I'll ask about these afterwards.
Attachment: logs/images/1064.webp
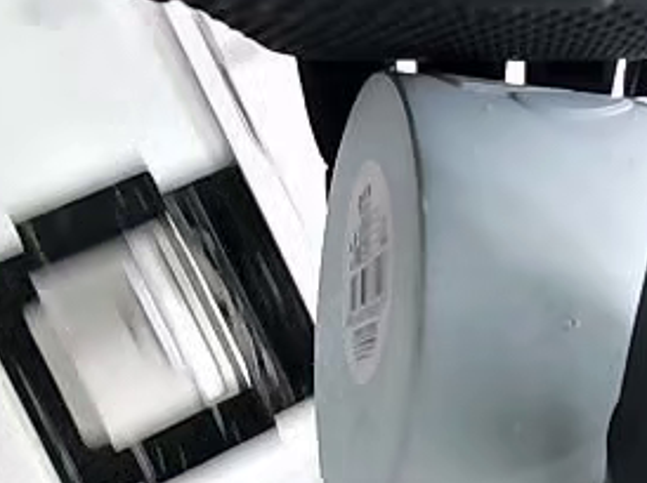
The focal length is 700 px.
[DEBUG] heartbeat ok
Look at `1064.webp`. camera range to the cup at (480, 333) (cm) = 8
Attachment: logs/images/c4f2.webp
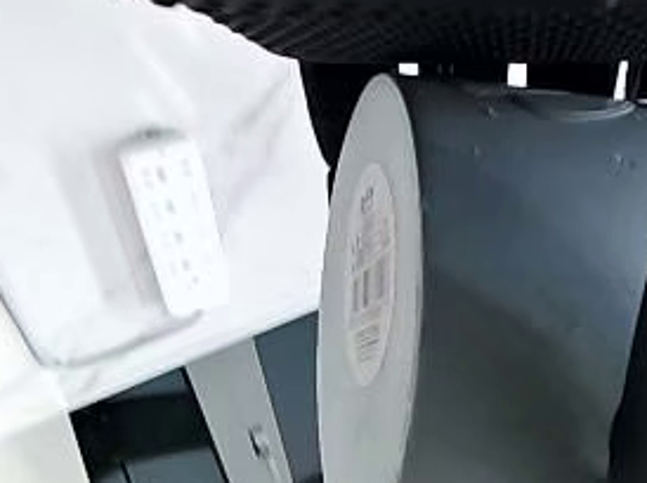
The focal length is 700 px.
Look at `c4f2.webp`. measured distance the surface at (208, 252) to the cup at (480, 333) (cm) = 83
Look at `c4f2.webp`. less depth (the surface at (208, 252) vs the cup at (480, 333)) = cup at (480, 333)
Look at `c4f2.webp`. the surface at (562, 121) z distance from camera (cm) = 8
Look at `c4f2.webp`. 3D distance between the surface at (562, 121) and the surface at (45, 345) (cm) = 89
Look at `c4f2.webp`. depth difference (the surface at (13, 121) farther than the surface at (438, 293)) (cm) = 66
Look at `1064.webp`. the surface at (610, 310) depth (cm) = 8
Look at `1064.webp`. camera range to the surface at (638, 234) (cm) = 8
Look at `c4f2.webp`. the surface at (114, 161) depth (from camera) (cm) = 80
